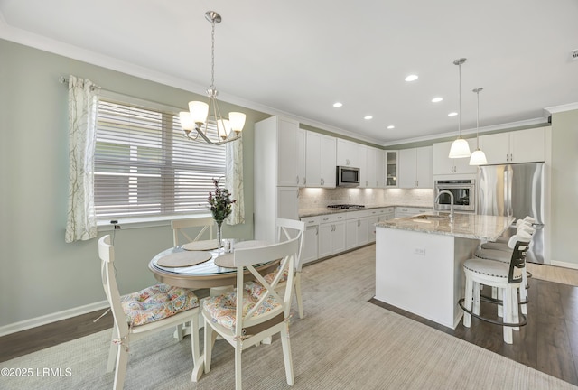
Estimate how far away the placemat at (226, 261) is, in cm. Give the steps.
Endpoints: (214, 261), (234, 261)
Actual size ≈ 15.5 cm
Apparent size = 234 − 214 = 20 px
Focal length ≈ 230 px
Depth = focal length × actual size ÷ apparent size = 230 × 15.5 ÷ 20 = 178.2 cm
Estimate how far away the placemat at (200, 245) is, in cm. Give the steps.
Endpoints: (181, 247), (218, 244)
Actual size ≈ 36.3 cm
Apparent size = √((218 − 181)² + (247 − 244)²) = 37 px
Depth = focal length × actual size ÷ apparent size = 230 × 36.3 ÷ 37 = 225.6 cm
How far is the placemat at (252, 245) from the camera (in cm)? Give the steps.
Endpoints: (233, 246), (270, 242)
Actual size ≈ 37.9 cm
Apparent size = √((270 − 233)² + (246 − 242)²) = 37 px
Depth = focal length × actual size ÷ apparent size = 230 × 37.9 ÷ 37 = 235.6 cm
